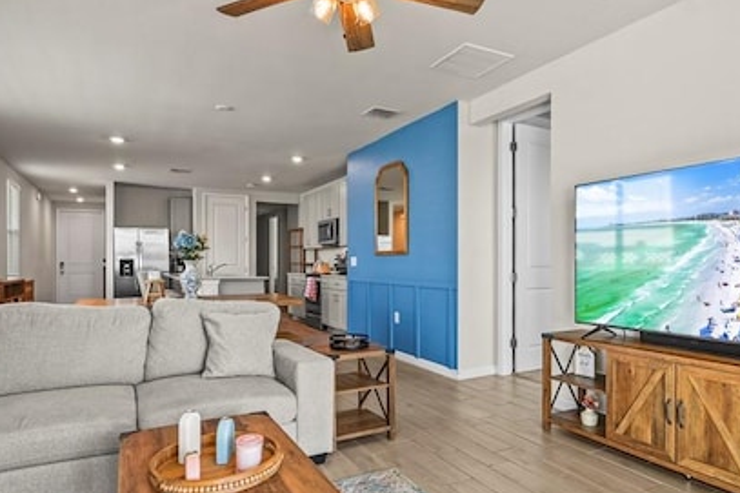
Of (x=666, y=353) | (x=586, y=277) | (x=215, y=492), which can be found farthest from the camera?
(x=586, y=277)

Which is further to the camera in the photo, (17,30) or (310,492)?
(17,30)

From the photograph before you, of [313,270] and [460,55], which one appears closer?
[460,55]

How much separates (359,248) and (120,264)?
4.95 metres

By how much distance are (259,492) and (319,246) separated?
7.17m

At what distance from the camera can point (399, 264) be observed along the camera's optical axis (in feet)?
18.1

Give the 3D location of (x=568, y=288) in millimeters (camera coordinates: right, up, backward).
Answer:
(1452, -313, -3423)

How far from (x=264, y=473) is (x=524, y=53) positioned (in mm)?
3224

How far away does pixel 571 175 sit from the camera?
11.3 ft

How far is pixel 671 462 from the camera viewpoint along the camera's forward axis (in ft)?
7.68

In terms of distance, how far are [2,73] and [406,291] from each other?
3.99 m

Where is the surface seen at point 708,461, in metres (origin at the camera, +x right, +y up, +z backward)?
(1.64, -1.04, -2.20)

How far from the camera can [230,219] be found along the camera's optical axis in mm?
9641

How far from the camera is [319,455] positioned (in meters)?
2.65

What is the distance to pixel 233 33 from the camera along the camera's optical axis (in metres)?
3.15

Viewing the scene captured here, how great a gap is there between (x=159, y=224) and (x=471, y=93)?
7.13m

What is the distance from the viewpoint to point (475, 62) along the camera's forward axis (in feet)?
11.8

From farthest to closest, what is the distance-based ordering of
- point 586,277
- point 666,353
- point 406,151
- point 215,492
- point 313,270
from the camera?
point 313,270 → point 406,151 → point 586,277 → point 666,353 → point 215,492

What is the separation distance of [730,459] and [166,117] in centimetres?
522

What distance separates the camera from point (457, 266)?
14.6ft

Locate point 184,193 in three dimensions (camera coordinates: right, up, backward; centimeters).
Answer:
(-366, 102, -962)

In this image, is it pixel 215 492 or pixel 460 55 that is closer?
pixel 215 492

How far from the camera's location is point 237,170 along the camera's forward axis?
7.76 metres
